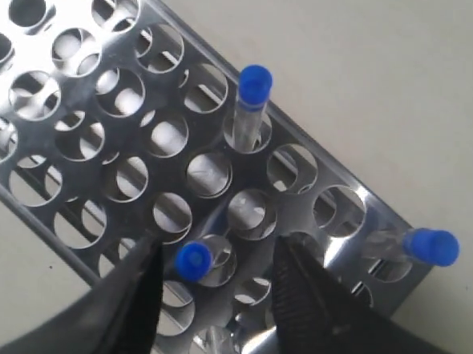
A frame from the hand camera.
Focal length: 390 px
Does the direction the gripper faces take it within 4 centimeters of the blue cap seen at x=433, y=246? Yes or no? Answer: No.
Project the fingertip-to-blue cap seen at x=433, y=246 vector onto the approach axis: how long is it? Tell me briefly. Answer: 0.9 centimeters ahead.
